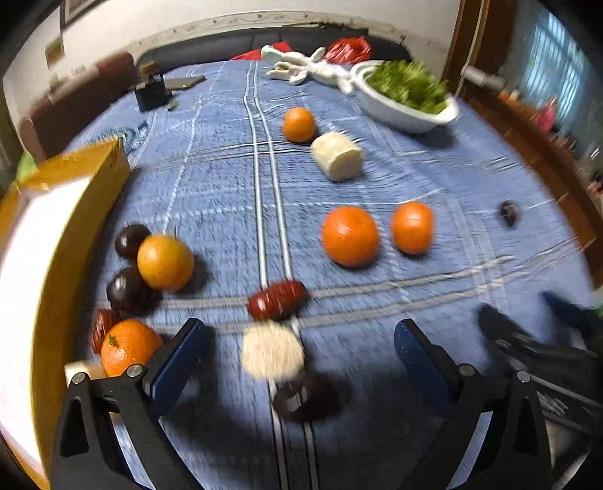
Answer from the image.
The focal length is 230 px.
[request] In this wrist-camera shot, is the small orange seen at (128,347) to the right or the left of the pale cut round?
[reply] left
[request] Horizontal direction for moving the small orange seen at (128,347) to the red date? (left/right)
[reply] right
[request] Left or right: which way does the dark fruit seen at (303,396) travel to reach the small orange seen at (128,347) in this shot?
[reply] left
